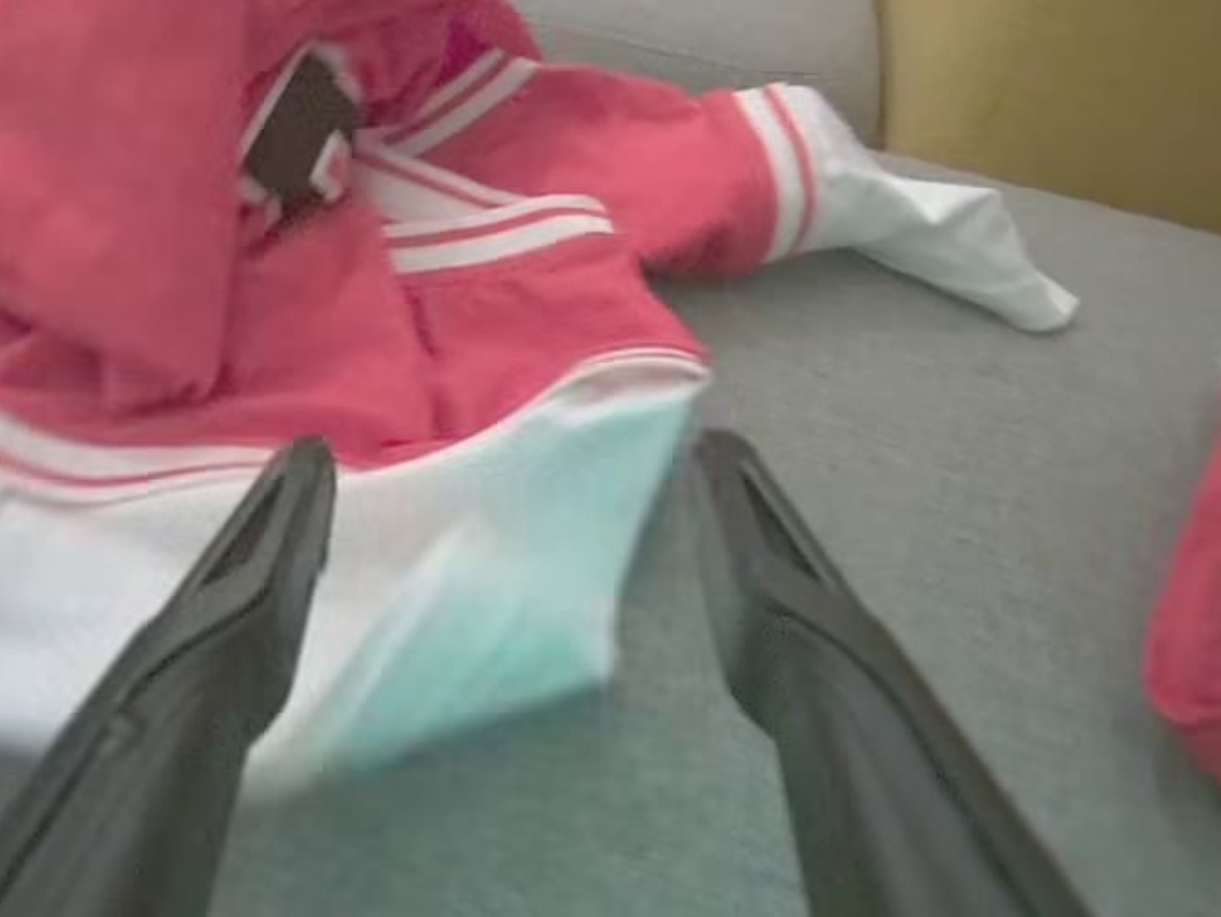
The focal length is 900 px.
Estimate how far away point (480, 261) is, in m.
0.226
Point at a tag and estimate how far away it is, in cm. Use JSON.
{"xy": [307, 115], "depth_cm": 22.3}
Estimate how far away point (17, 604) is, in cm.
16.3
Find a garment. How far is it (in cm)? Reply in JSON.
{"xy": [420, 321], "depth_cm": 22.1}
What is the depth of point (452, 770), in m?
0.159
